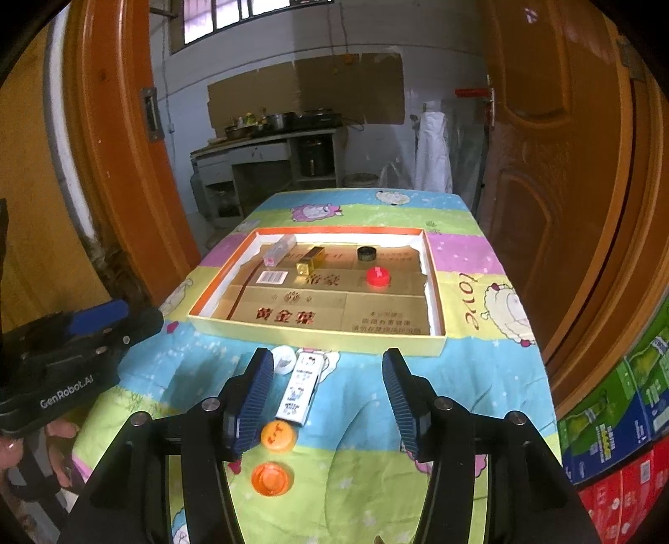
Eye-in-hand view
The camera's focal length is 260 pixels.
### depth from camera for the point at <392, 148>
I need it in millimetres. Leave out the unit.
1947

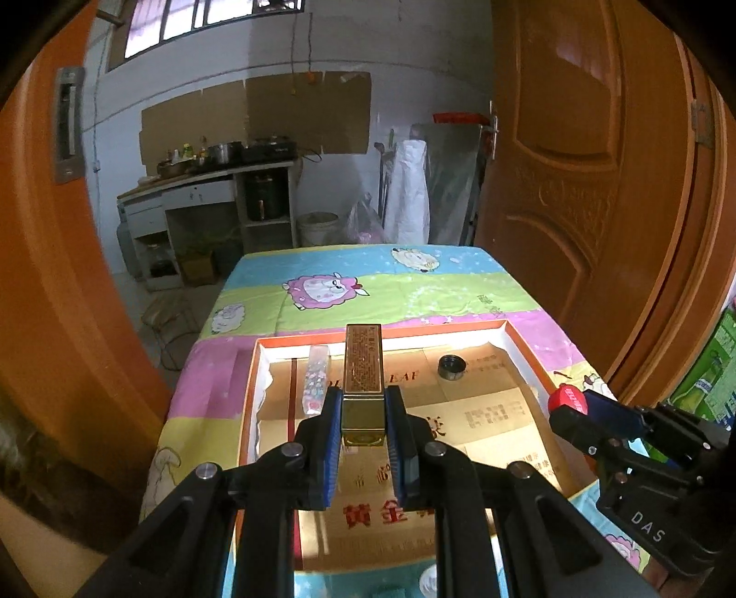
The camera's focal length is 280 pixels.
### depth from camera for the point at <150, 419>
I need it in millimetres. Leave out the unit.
209

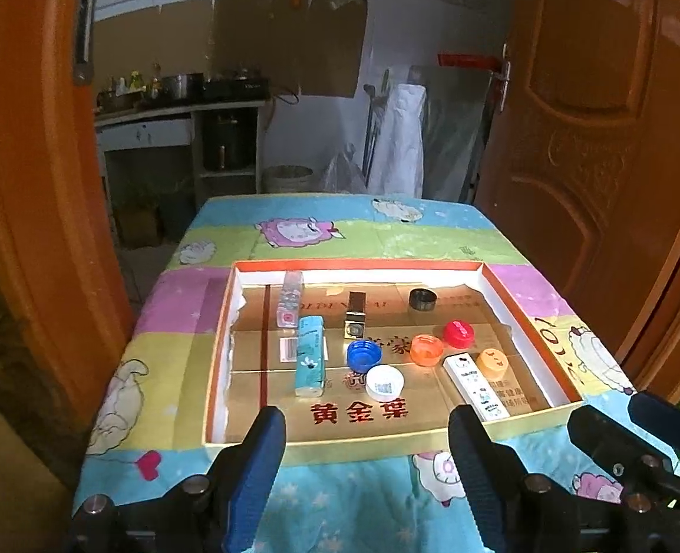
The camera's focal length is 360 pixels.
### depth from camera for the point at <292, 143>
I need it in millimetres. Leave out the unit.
2117

